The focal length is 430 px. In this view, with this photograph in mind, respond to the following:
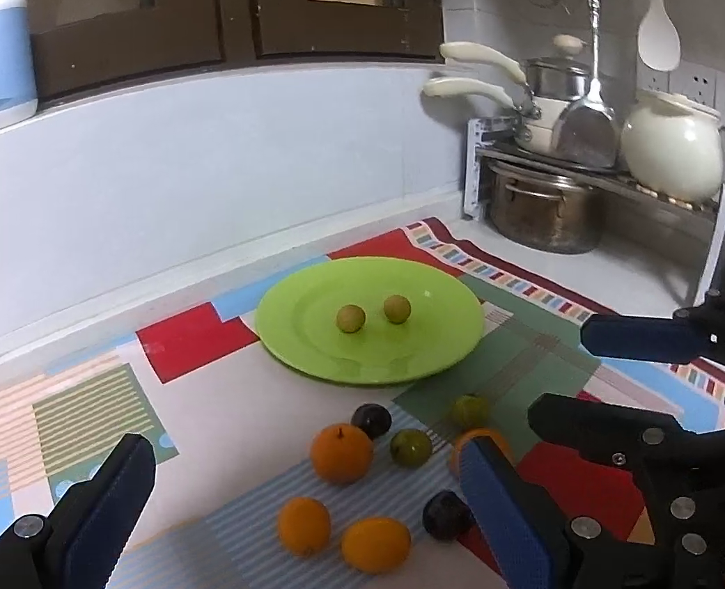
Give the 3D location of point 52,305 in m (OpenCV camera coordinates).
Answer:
(-0.292, 0.006, 0.329)

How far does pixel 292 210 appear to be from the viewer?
1.591 feet

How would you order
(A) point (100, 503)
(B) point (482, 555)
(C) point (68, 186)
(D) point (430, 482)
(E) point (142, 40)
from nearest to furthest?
(A) point (100, 503), (B) point (482, 555), (D) point (430, 482), (C) point (68, 186), (E) point (142, 40)

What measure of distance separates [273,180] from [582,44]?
49.3 centimetres

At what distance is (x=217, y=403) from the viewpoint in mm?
323

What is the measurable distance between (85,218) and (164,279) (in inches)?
4.18

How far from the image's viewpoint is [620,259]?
0.578m

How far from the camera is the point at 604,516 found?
0.738 feet

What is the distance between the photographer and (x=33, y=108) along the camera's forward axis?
27.1 centimetres

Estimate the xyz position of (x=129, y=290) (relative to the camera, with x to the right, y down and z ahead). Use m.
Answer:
(-0.230, -0.006, 0.380)

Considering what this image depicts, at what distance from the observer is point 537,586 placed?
0.063 m

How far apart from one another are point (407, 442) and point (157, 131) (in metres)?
0.341

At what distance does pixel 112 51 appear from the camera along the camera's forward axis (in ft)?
1.089

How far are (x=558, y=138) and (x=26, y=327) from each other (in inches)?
26.25

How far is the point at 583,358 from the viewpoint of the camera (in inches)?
14.66

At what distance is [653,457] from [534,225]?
52.9 cm

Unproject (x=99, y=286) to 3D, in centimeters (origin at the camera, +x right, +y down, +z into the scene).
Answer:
(-25.3, -1.1, 35.8)

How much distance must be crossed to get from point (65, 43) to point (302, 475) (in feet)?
1.488

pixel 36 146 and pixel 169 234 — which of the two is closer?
pixel 36 146

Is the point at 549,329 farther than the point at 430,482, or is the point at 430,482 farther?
the point at 549,329

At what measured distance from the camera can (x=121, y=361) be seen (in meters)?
0.355

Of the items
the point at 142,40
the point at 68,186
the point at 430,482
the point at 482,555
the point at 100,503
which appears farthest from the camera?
the point at 142,40

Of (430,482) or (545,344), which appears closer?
(430,482)
